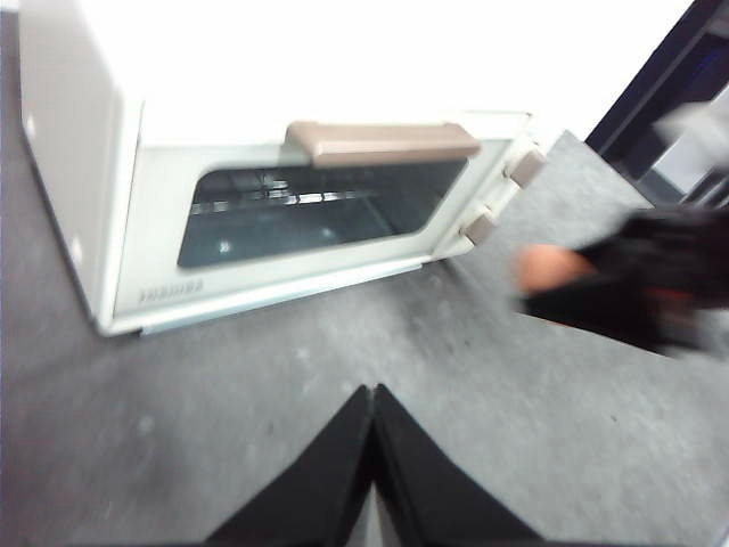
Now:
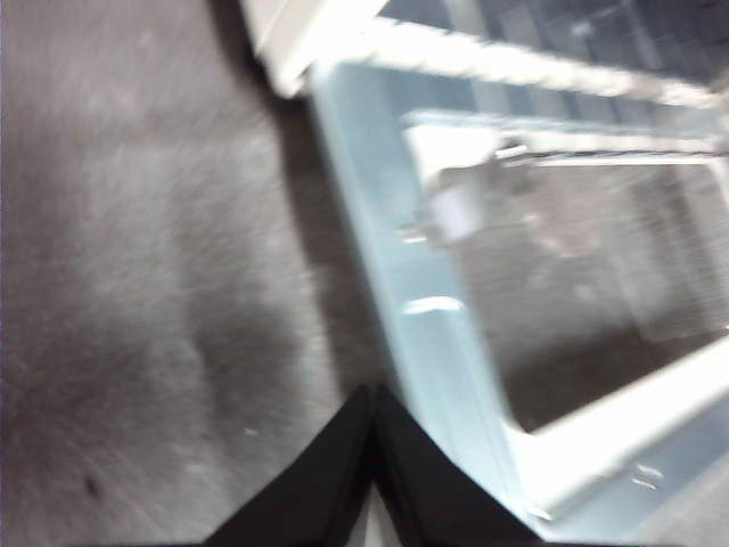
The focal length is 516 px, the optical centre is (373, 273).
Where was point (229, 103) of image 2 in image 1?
[89, 344]
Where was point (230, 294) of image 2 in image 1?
[94, 441]
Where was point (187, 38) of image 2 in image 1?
[63, 319]
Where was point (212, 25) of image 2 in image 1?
[77, 309]
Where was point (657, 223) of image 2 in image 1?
[411, 328]
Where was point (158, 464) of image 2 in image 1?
[60, 530]
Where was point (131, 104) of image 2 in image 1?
[34, 361]
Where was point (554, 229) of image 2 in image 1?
[321, 353]
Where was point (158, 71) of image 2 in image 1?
[48, 341]
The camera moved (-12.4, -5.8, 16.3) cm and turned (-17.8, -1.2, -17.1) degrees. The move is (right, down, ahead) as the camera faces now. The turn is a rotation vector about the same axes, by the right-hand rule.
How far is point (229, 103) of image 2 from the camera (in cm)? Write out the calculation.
In image 1: (89, 344)
Lens distortion: small
Corrected for the turn = (89, 344) rotated by (17.8, 1.2, 17.1) degrees = (110, 97)
Shift in x = 110 − 229 = -119 px
Pixels from centre = 110 − 373 = -263 px
Depth = (focal length × move right − pixels from centre × move ahead) ÷ shift = (516 × (-12.4) − (-263) × 16.3) ÷ (-119) = (-6398.4 − (-4286.9)) ÷ (-119) = -2111.5 ÷ (-119) = 17.7 cm
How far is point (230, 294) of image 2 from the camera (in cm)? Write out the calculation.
In image 1: (94, 441)
Lens distortion: small
Corrected for the turn = (94, 441) rotated by (17.8, 1.2, 17.1) degrees = (102, 193)
Shift in x = 102 − 230 = -128 px
Pixels from centre = 102 − 373 = -271 px
Depth = (focal length × move right − pixels from centre × move ahead) ÷ shift = (516 × (-12.4) − (-271) × 16.3) ÷ (-128) = (-6398.4 − (-4417.3)) ÷ (-128) = -1981.1 ÷ (-128) = 15.5 cm
